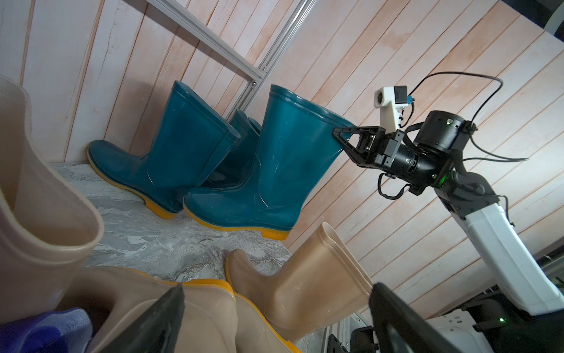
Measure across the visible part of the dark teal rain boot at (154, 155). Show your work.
Actual size ≈ 26.0 cm
Edge pixels: (125, 188), (204, 102)
Size in pixels = √((204 − 125)² + (188 − 102)²) = 117 px
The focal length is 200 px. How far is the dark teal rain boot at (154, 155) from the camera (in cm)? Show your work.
Depth = focal length × actual size / size in pixels = 200 × 26.0 / 117 = 44.4 cm
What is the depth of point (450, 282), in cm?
66.5
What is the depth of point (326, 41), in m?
0.67
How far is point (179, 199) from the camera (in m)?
0.48
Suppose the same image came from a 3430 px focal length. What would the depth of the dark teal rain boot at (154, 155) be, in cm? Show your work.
Depth = focal length × actual size / size in pixels = 3430 × 26.0 / 117 = 762.2 cm
